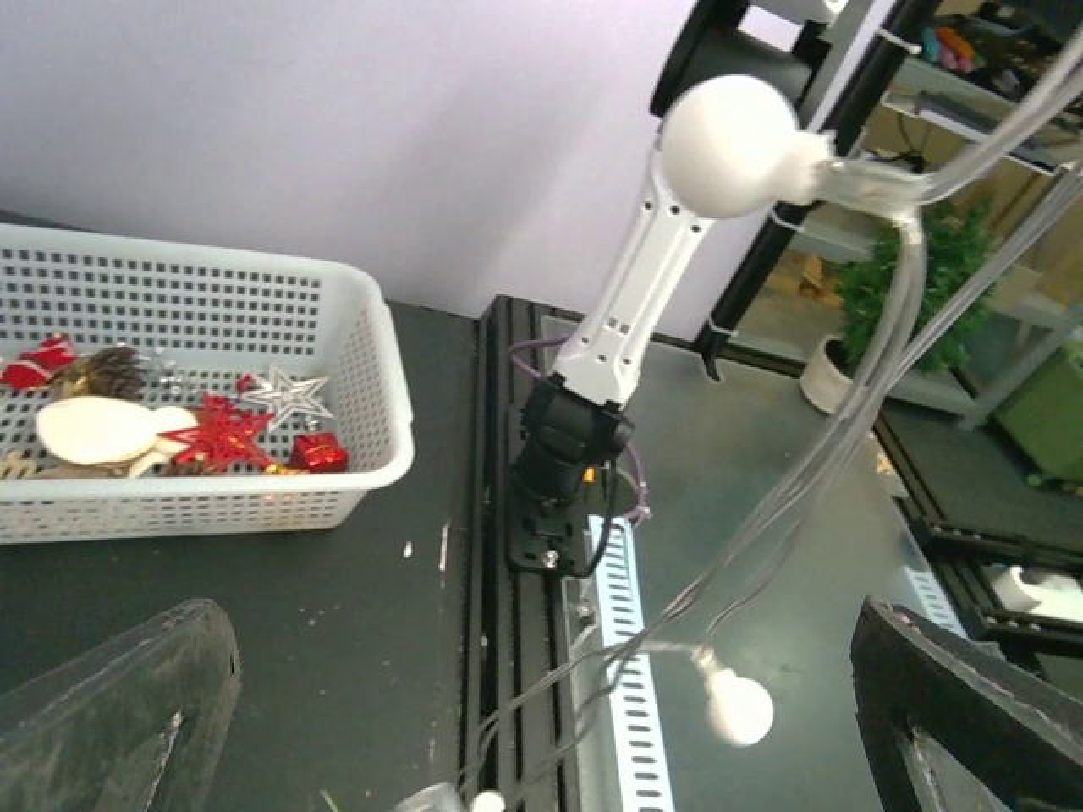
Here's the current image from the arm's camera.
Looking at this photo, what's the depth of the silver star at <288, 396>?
23.5 inches
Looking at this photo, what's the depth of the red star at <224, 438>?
21.1 inches
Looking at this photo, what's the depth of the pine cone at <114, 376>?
21.1 inches
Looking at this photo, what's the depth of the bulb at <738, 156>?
15.0 inches
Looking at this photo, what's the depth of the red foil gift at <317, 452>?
20.8 inches
